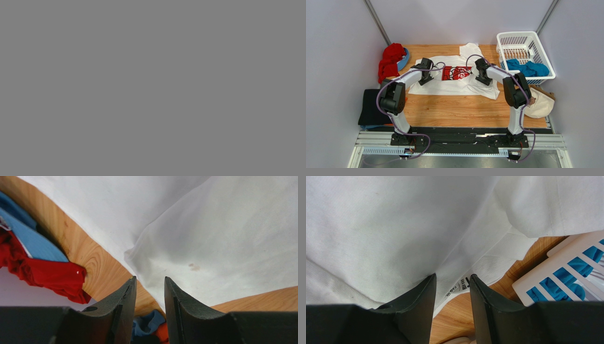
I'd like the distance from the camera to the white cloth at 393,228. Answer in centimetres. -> 9.9 cm.
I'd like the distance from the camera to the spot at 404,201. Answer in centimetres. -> 8.9 cm.
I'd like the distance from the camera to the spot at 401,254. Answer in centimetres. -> 11.5 cm.
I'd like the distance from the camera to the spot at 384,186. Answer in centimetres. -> 8.0 cm.
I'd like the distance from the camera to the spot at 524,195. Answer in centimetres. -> 10.2 cm.
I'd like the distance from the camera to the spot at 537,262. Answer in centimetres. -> 23.6 cm.
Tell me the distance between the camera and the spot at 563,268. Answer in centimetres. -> 18.6 cm.
